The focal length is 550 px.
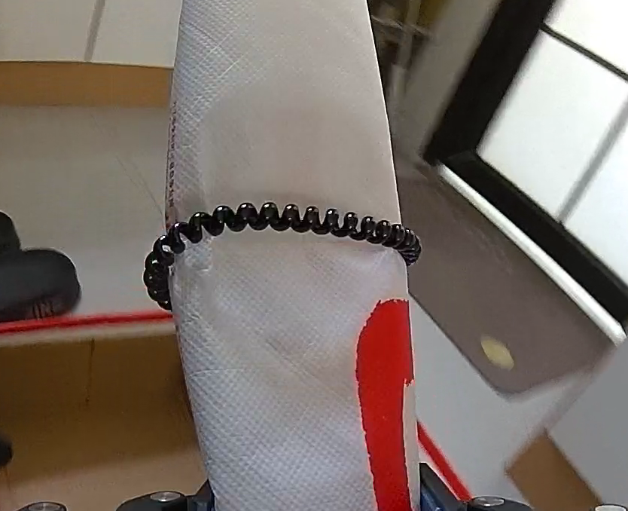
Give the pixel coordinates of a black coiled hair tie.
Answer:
(285,224)

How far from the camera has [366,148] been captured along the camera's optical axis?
117 mm

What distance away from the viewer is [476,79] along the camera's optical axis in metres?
1.268

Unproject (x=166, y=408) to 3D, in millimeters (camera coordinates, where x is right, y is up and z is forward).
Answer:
(-142, -144, 514)

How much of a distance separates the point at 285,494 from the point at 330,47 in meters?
0.092

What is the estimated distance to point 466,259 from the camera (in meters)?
1.010

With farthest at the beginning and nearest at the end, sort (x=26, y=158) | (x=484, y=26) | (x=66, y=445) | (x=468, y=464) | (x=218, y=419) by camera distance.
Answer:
(x=484, y=26), (x=26, y=158), (x=468, y=464), (x=66, y=445), (x=218, y=419)

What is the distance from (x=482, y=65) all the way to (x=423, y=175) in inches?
12.19

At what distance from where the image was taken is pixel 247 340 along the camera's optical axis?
9.7cm

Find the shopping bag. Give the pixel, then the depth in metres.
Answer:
(292, 284), 0.102 metres

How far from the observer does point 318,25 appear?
4.66 inches

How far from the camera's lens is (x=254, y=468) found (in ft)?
0.303

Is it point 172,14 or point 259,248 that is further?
point 172,14

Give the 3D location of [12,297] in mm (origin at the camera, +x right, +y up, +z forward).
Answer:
(-310, -34, 522)

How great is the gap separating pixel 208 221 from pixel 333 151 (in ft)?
0.096

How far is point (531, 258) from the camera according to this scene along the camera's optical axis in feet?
3.647

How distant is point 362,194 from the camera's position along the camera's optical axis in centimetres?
11.3

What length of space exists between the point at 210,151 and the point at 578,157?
114.9 cm

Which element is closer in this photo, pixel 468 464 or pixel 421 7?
pixel 468 464
